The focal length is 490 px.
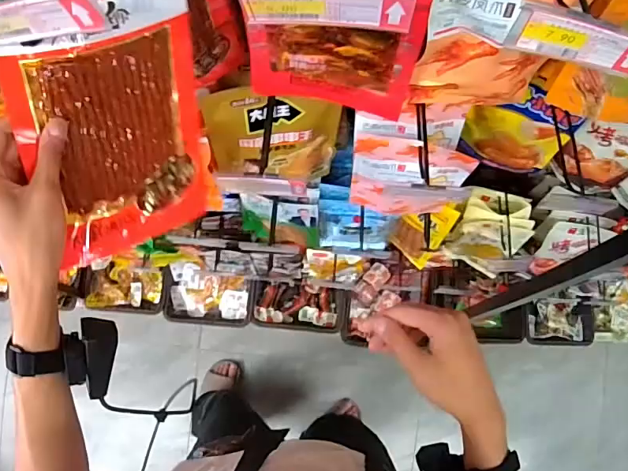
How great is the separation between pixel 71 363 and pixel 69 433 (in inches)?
2.89

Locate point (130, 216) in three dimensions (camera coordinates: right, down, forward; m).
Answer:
(-0.169, -0.018, 0.427)

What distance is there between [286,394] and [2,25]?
1.58 m

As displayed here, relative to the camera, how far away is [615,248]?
1.676 feet

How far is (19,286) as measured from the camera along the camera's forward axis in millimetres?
322

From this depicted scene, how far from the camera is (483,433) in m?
0.41

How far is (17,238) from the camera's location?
0.32 metres

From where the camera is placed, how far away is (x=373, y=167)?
2.139ft

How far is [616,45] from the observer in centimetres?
25.3

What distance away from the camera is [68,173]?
1.215 ft

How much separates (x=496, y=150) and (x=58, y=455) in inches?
31.53

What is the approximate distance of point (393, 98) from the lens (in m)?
0.49

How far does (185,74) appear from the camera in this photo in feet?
1.37

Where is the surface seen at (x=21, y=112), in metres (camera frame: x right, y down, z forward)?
(-0.228, -0.101, 0.327)

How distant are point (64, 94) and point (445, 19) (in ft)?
1.09

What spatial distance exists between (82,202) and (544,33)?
15.12 inches

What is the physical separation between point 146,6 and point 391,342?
37.9 cm

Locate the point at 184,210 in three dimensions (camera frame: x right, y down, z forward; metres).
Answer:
(-0.130, -0.026, 0.476)
